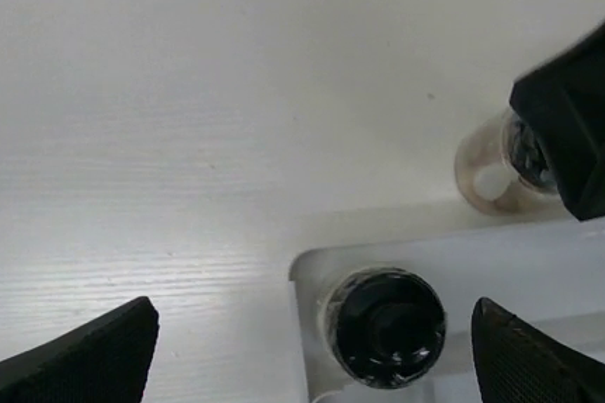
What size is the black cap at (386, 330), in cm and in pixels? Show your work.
True span ≈ 5.6 cm
Edge pixels: (386, 268), (386, 388)
Span in pixels = 388 - 268 = 120 px
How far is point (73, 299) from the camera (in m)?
0.35
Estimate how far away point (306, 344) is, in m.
0.37
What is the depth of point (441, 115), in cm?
38.5
